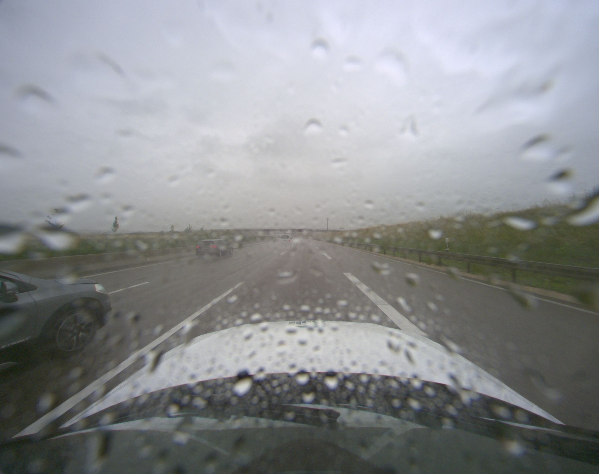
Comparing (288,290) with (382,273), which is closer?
(288,290)

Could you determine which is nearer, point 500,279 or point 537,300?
point 537,300

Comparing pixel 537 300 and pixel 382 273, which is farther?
pixel 382 273

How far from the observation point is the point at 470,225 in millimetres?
17670

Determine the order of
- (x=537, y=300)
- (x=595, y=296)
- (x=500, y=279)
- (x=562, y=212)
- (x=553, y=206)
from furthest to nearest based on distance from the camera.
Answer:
(x=553, y=206) > (x=562, y=212) > (x=500, y=279) > (x=595, y=296) > (x=537, y=300)

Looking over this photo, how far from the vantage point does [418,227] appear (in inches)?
1017

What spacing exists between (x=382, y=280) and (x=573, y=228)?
1014 cm

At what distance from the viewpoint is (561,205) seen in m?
12.1

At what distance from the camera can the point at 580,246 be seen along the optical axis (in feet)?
29.8

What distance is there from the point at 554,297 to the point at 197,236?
24581mm

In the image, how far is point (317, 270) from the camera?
10.1m

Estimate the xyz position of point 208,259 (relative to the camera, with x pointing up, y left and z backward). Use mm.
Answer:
(-1685, 6906, -16251)

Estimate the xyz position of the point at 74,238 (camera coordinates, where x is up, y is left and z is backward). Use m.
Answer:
(-0.32, 32.47, -31.69)

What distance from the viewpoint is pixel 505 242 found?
495 inches

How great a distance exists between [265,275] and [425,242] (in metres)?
17.4

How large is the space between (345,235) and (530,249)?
49493mm

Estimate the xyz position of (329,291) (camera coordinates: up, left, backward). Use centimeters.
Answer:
(-156, -74, -637)

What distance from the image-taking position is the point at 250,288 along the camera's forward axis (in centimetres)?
674

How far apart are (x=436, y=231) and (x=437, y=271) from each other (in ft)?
44.8

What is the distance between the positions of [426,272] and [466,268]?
4.06m

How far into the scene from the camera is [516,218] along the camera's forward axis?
14097mm

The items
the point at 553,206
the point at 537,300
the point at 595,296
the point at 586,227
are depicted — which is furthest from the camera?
the point at 553,206

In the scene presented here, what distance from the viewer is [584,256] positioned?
28.0 ft
